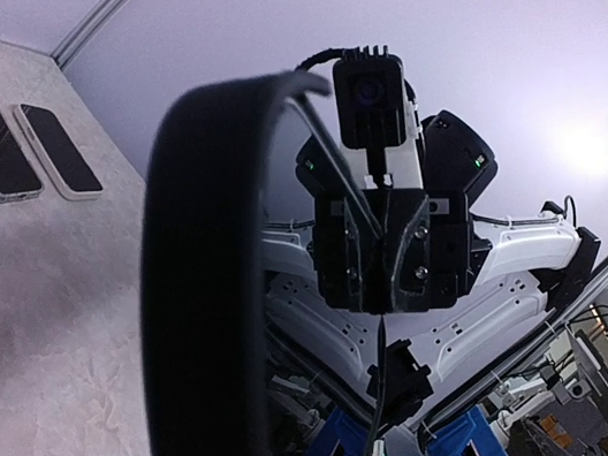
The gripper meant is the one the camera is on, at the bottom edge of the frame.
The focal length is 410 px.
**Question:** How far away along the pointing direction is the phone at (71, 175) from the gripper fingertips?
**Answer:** 30.2 centimeters

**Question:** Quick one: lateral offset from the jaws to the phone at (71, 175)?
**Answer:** 32.2 centimeters left

